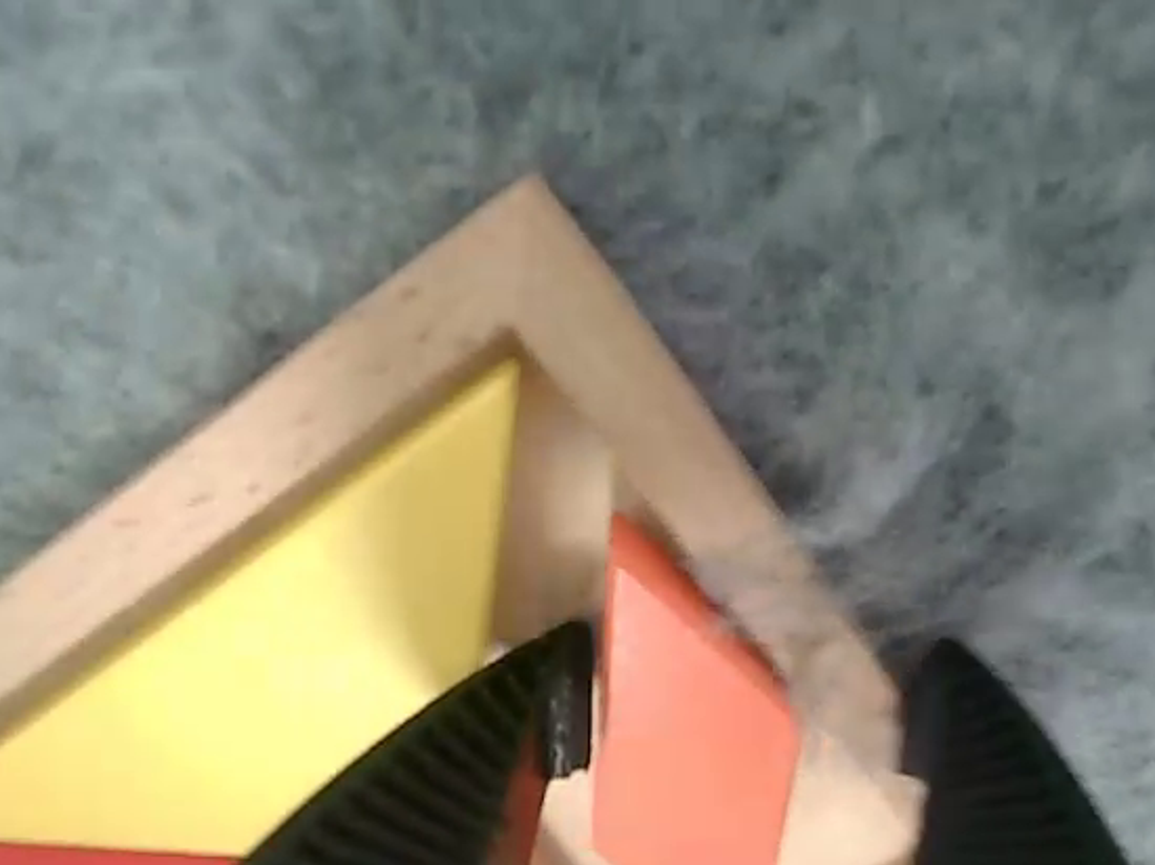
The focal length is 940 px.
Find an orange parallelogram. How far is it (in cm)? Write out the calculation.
Pixel: (691, 748)
Opposite edges: (600, 733), (799, 749)
Size in pixels = sqrt((799 - 600)^2 + (749 - 733)^2) = 200 px
Actual size: about 2.5 cm
Depth = focal length * actual size / size in pixels = 940 * 2.5 / 200 = 11.8 cm
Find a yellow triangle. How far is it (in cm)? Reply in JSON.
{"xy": [282, 651], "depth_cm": 10.9}
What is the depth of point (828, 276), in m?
0.099
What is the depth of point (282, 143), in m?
0.091
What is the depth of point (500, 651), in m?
0.121
